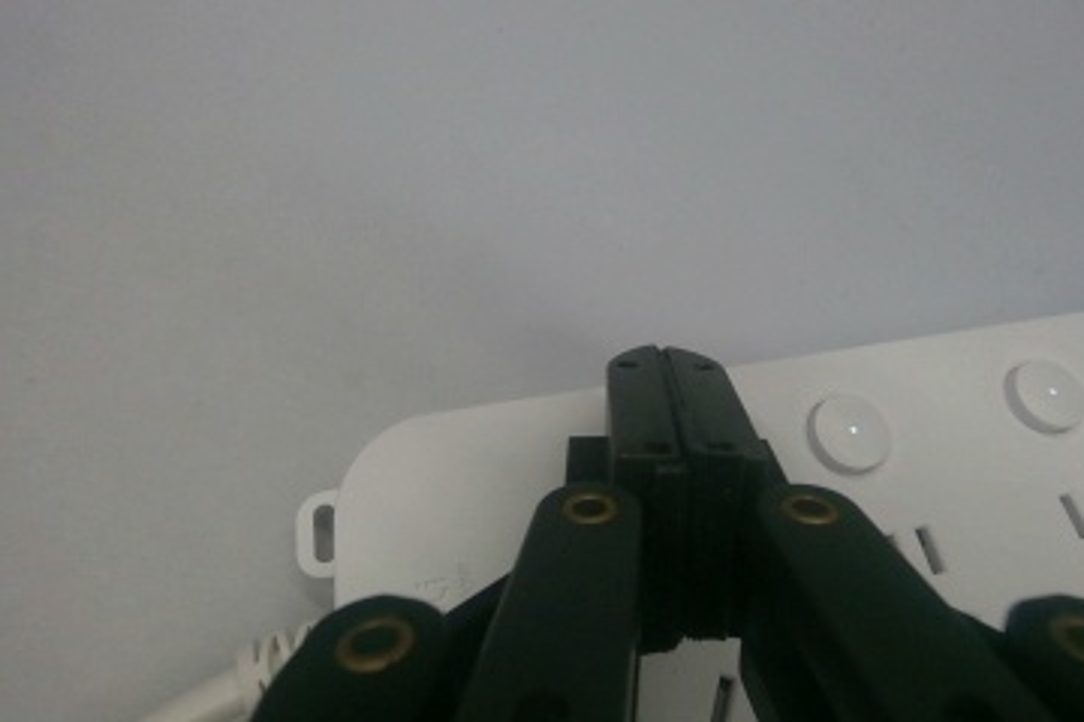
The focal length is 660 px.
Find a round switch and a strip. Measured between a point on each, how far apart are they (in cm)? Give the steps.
Round switch: pixel (850, 431), depth: about 12.1 cm
Strip: pixel (1007, 452), depth: about 12.3 cm
Difference across the image: about 3.1 cm
Depth difference = 12.3 - 12.1 = 0.2 cm
Total distance = sqrt(difference across the image^2 + depth difference^2) = sqrt(3.1^2 + 0.2^2) = 3.1 cm
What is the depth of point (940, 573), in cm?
11.1
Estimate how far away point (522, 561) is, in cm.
6.3
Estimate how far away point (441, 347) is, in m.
0.155
